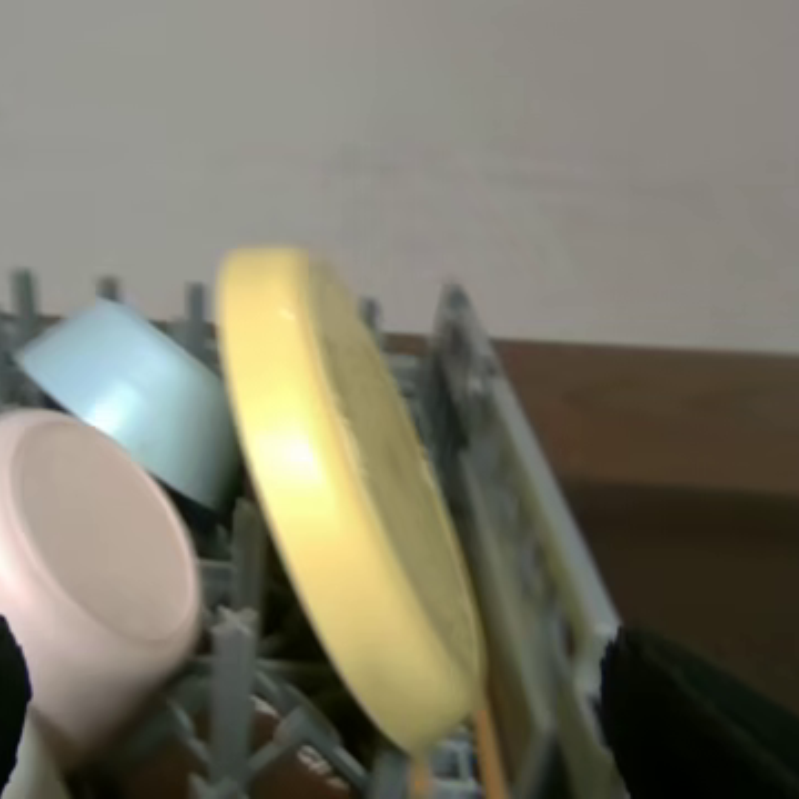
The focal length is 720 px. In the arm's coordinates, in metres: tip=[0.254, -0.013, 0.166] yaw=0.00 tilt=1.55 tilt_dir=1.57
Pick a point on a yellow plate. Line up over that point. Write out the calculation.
Yellow plate: pixel (365, 535)
Where the gripper would land: below the image
Error right in the image ≈ 0.017 m
Error up in the image ≈ 0.076 m
Image right, in the arm's axes = (cos(yaw), sin(yaw)) = (cos(0.00), sin(0.00)) = (1.000, 0.000)
Image up, in the arm's axes = (-sin(yaw), cos(yaw)) = (0.000, 1.000)
Move = error right · image right + error up · image up = 0.017 · (1.000, 0.000) + 0.076 · (0.000, 1.000) = (0.017, 0.076) m
Goal = tip + move = (0.254, -0.013) + (0.017, 0.076) = (0.271, 0.063) m
Distance to move = √(0.017² + 0.076²) = 0.078 m
Lined up to begin with (within 0.02 m)? 0.078 ≥ 0.02, so no
